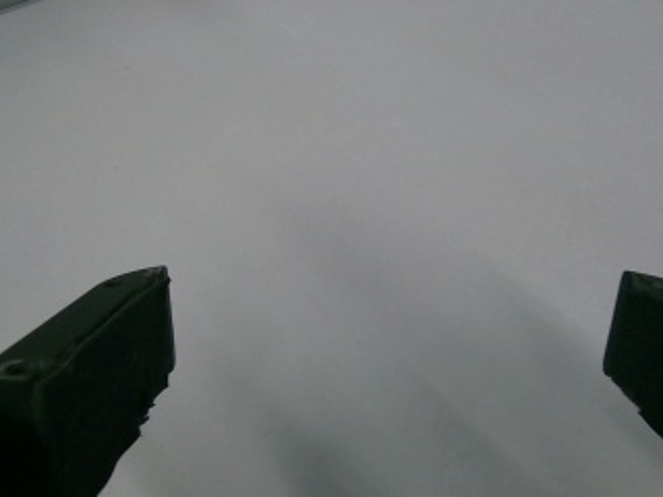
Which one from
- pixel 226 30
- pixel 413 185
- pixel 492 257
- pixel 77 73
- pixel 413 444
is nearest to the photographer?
pixel 413 444

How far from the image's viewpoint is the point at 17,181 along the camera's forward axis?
0.618ft

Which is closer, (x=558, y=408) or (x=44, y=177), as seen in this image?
(x=558, y=408)

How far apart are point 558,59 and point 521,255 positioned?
13.2 cm

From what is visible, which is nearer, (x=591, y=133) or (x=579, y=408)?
(x=579, y=408)

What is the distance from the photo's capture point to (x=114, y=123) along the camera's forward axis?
20.8 cm

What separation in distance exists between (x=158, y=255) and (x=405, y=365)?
0.311 ft

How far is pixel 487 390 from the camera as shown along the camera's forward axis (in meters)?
0.130

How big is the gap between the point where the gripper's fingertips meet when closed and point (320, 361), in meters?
0.041

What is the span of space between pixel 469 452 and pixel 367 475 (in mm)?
28

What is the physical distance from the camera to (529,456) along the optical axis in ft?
0.390

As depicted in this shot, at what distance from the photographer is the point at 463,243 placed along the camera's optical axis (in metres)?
0.161

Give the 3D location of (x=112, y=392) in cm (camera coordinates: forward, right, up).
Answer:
(6.8, -3.3, -2.2)

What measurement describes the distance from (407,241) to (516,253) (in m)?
0.039

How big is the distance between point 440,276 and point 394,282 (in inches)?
0.63

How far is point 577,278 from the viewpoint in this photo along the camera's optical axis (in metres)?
0.151

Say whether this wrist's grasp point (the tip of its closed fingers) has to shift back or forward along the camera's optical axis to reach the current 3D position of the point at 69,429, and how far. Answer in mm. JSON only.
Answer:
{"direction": "back", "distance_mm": 53}

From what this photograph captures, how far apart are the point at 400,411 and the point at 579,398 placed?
0.170ft

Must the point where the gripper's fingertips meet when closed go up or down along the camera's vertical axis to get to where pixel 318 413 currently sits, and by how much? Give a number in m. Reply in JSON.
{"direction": "down", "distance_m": 0.040}

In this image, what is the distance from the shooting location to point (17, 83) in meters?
0.228

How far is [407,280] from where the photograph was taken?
6.03 inches

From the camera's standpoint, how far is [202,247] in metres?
0.165

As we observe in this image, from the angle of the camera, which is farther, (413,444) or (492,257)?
(492,257)

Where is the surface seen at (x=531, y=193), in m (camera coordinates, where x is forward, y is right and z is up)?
(0.174, 0.078, 0.022)

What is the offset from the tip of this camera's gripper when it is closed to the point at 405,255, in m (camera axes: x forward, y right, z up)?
(0.047, 0.014, 0.004)

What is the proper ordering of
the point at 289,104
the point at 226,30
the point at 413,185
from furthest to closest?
the point at 226,30 > the point at 289,104 > the point at 413,185

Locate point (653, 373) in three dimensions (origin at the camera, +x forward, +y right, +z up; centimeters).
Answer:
(7.7, 5.6, -2.2)
